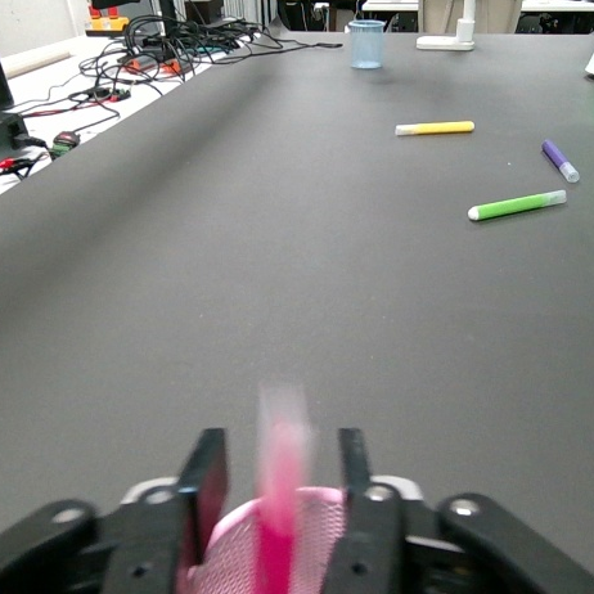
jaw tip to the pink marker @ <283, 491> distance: 2.1 cm
